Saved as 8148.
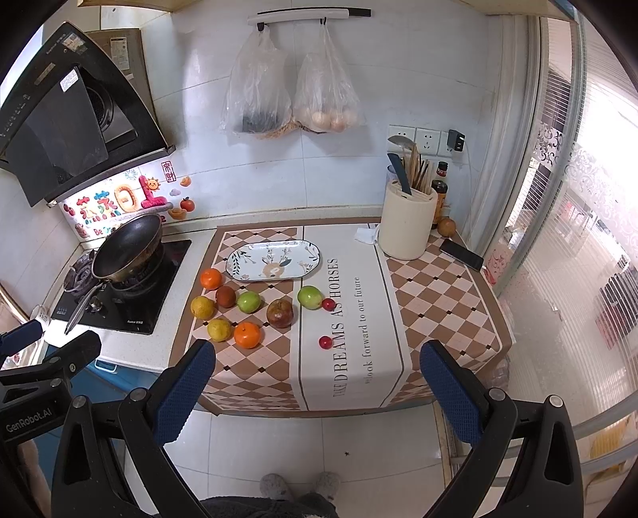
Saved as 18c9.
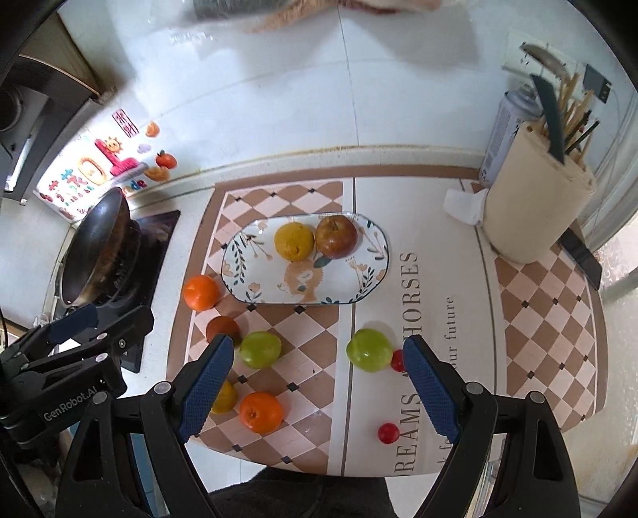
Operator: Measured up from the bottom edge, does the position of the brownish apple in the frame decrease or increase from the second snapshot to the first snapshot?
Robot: decrease
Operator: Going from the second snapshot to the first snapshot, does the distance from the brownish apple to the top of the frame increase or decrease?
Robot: increase
